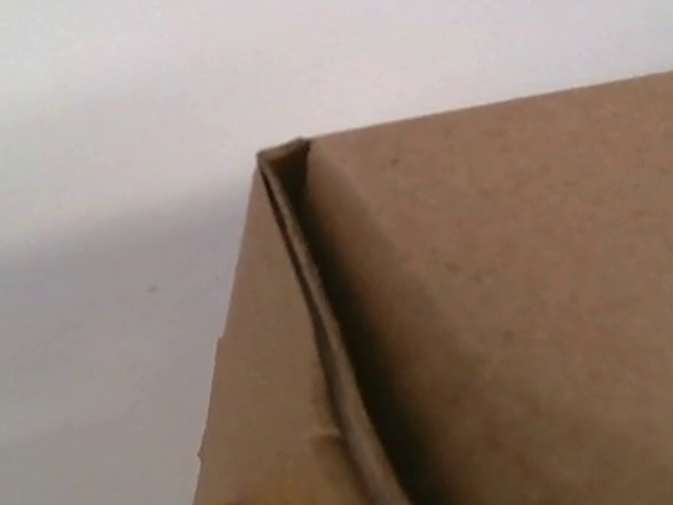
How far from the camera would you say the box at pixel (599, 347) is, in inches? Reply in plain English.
Looks like 2.3 inches.

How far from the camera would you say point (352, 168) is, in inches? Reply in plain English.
Looks like 2.7 inches.

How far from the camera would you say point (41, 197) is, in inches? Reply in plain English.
Looks like 6.7 inches.

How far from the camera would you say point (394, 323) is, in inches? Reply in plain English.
Looks like 2.5 inches.

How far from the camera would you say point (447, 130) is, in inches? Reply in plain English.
Looks like 3.0 inches.

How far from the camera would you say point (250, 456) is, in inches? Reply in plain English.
Looks like 3.3 inches.

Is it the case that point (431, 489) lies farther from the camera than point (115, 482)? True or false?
false

